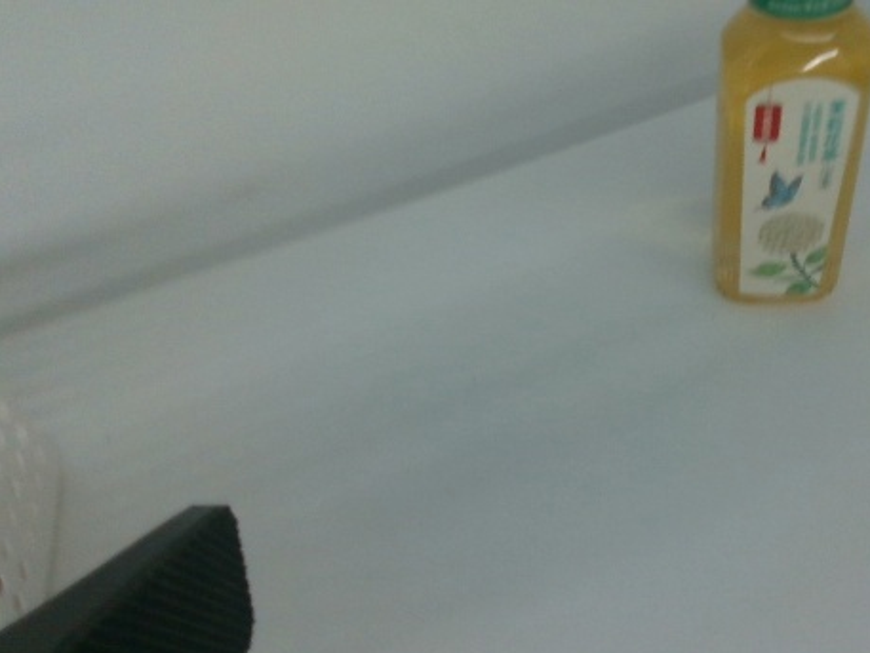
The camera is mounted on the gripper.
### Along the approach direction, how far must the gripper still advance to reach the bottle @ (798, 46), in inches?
9.7 inches.

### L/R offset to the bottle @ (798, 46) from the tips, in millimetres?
93 millimetres to the right.

